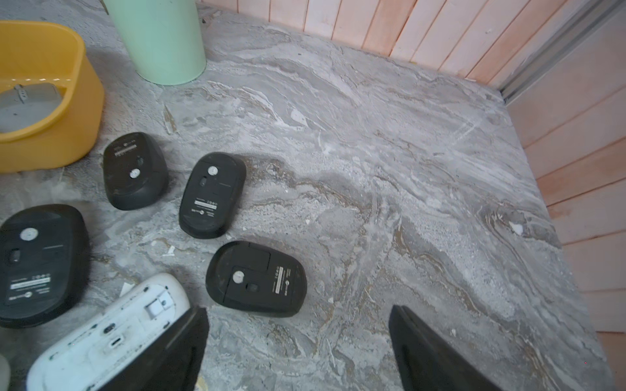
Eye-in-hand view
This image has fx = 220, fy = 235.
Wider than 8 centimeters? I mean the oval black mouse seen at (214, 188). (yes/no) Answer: no
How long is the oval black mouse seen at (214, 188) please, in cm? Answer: 9.4 centimeters
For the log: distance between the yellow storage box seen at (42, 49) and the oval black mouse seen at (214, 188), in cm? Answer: 27.3 centimeters
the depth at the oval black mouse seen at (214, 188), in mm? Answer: 242 millimeters
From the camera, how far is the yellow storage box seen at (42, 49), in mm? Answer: 267 millimeters
